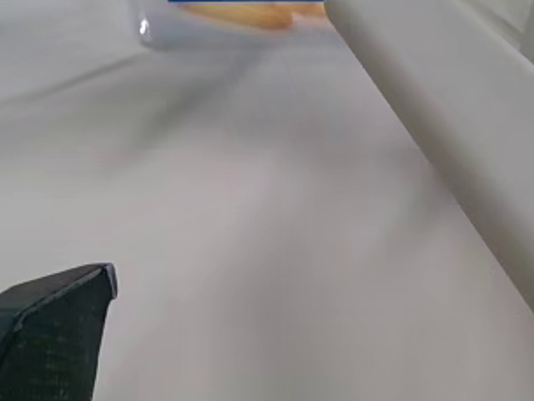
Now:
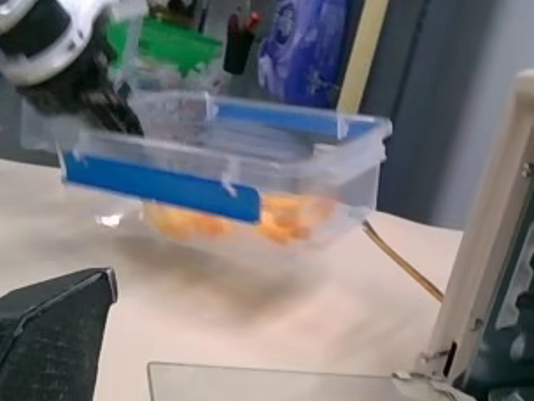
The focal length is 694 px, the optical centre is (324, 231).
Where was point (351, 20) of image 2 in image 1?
out of view
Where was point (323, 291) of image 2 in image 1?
hidden
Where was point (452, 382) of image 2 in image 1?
out of view
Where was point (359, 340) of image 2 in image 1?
hidden
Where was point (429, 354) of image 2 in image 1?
hidden
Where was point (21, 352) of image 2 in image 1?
on the gripper
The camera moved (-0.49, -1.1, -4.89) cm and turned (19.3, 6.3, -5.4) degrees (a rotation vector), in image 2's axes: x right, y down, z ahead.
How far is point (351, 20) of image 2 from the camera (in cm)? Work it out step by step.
Same point in image 1: out of view, so can't triangulate
Depth by eye ~ 118.1 cm
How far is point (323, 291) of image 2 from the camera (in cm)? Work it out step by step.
Same point in image 1: hidden, so can't triangulate
Depth by eye ~ 51.8 cm
